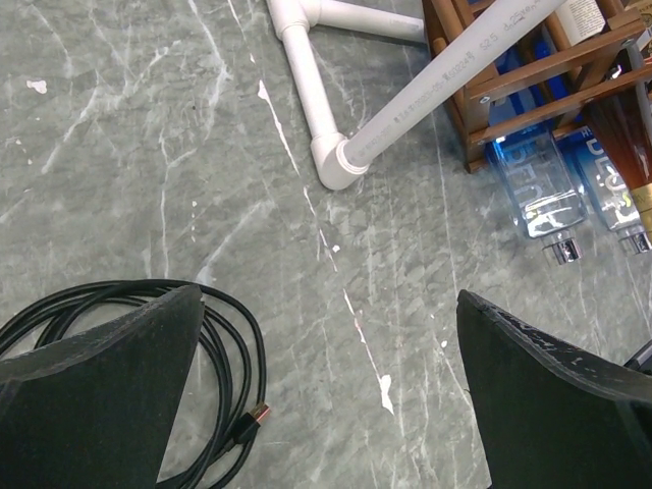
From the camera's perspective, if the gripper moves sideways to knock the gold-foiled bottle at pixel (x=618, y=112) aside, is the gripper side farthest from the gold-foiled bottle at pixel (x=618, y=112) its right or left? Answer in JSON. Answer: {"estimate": "left"}
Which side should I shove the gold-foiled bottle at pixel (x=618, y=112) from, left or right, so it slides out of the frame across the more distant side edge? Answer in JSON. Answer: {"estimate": "right"}
